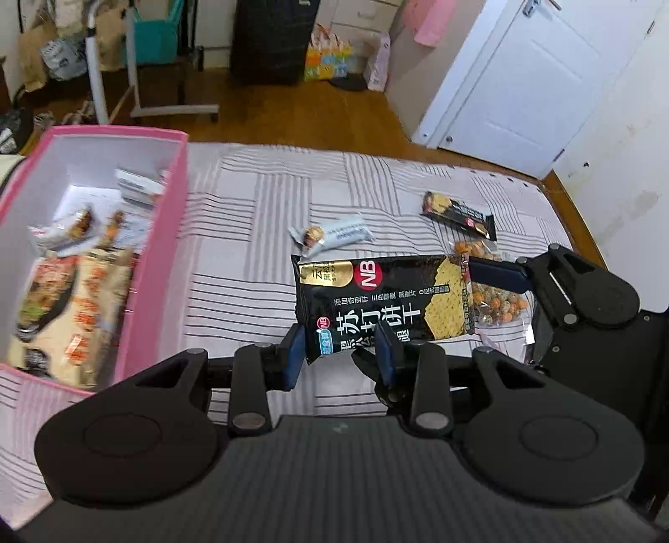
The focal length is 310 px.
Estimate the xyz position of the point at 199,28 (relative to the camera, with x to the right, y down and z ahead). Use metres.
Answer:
(-0.694, -1.148, 1.127)

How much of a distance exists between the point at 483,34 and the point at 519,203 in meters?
0.86

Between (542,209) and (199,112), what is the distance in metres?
1.25

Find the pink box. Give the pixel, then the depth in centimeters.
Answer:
[157, 259], 25.8 centimeters

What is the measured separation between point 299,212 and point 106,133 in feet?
0.93

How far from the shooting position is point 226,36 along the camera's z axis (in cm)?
120.8

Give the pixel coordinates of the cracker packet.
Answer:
(378,303)

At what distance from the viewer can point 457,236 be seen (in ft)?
1.55

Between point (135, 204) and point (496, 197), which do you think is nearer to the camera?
point (135, 204)

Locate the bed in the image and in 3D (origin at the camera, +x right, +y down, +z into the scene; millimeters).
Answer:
(251, 234), at (-109, -30, 384)

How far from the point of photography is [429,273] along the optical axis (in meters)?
0.17

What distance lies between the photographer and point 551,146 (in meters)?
1.44

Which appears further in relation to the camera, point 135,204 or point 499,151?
point 499,151

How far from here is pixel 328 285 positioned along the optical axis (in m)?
0.16

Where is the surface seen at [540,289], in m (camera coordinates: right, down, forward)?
(0.115, 0.018, 0.151)

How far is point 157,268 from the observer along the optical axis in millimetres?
264

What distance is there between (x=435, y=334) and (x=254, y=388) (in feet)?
0.40

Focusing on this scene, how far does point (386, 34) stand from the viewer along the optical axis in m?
1.39

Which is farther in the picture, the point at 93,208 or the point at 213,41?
the point at 213,41

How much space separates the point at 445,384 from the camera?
7.4 cm
